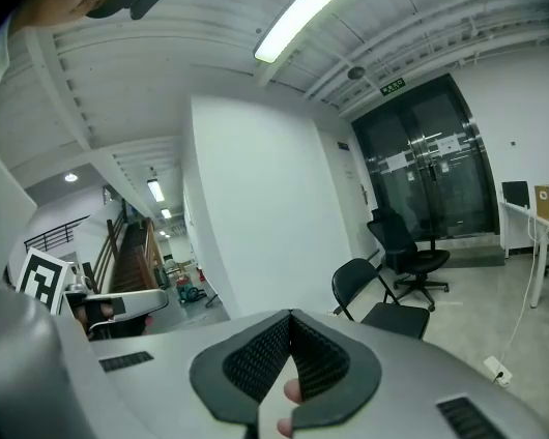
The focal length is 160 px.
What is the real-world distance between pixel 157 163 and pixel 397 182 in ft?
13.78

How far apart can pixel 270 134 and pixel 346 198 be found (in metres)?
1.25

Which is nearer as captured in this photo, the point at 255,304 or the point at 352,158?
the point at 255,304

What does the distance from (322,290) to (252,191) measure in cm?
117.7

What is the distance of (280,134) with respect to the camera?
5.010 ft

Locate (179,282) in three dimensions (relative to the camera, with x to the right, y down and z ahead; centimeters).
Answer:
(-180.5, 113.3, 261.5)

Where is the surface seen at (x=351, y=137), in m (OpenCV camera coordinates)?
(1.316, -1.480, 2.426)

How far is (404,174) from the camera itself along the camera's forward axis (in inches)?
80.30

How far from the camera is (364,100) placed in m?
1.88

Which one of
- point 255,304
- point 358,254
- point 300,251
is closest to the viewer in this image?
point 255,304

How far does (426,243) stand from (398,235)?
3.317 ft

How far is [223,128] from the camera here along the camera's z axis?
3.994 feet

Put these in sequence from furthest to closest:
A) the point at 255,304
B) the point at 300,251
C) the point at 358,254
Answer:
the point at 358,254 > the point at 300,251 > the point at 255,304

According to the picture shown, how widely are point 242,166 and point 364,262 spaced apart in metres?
1.19

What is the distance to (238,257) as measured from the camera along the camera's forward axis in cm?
110.2

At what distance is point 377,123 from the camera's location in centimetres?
218.3

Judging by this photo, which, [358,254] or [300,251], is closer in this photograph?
[300,251]

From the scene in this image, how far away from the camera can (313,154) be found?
1.73m

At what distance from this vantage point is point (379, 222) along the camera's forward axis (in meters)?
1.72

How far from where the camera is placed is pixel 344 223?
1792 mm

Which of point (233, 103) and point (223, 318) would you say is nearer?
point (233, 103)

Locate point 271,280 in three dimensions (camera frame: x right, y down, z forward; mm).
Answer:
(-26, 481, 1194)

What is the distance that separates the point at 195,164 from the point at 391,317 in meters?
1.79
